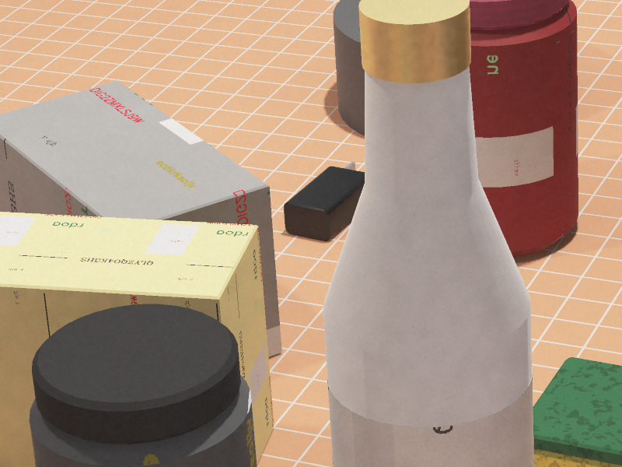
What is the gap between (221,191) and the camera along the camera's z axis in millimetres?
887

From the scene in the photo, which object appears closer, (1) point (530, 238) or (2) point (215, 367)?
(2) point (215, 367)

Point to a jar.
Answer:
(141, 392)

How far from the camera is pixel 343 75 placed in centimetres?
110.6

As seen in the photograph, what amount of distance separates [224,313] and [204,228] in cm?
4.9

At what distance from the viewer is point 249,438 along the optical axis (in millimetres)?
735

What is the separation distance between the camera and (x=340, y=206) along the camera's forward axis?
101.0 cm

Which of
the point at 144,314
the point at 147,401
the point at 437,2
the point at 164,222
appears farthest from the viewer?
the point at 164,222

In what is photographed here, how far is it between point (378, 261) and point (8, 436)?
239 mm

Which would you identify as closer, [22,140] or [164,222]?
[164,222]

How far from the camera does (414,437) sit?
65.6cm

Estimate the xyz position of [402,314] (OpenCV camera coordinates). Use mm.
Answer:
(25, 23, 643)

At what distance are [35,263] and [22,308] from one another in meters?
0.02

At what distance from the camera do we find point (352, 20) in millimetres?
1106

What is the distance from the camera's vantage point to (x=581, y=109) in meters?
1.11

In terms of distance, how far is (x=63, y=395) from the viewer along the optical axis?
2.329ft

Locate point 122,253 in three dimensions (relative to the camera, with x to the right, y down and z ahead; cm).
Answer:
(-6.7, 0.7, 82.2)

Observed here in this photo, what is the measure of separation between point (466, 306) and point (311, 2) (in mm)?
635
